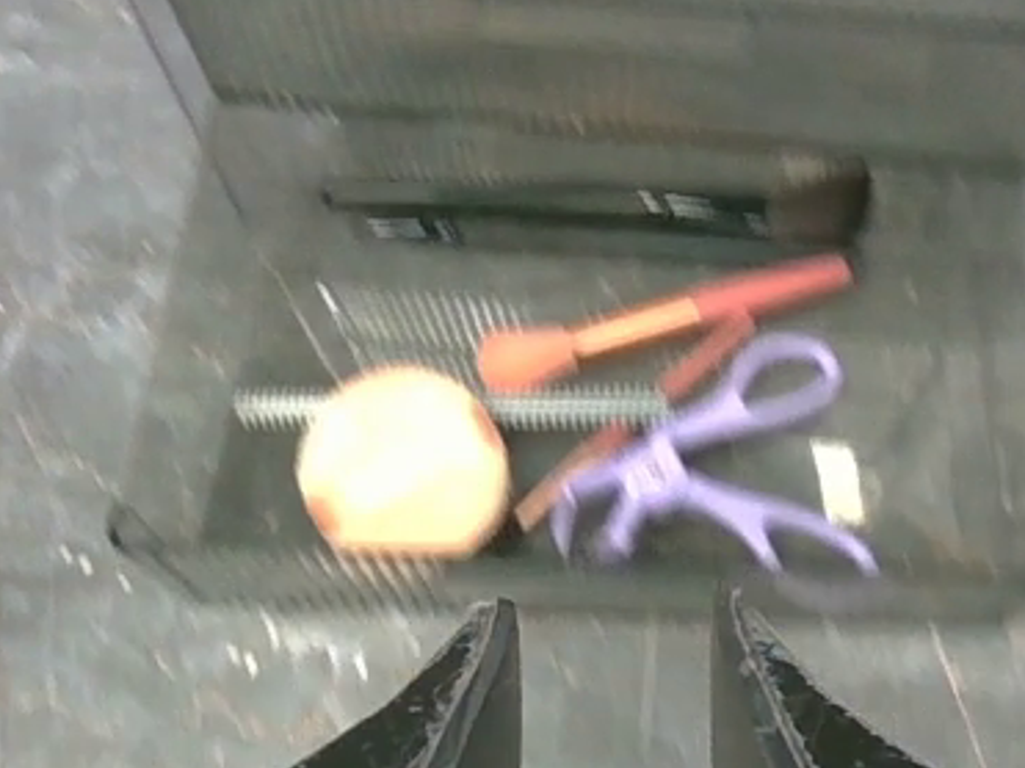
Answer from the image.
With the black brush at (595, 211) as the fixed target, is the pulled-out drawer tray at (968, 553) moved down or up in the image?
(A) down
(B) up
(B) up
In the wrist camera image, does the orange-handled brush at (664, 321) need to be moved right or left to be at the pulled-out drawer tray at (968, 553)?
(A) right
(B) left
(A) right
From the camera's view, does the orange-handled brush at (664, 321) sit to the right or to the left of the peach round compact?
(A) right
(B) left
(A) right
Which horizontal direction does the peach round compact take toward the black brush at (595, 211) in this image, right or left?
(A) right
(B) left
(A) right
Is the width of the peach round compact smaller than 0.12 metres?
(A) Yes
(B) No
(A) Yes
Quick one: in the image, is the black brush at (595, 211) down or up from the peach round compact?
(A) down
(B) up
(B) up
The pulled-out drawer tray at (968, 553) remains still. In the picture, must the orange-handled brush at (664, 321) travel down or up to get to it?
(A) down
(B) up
(A) down
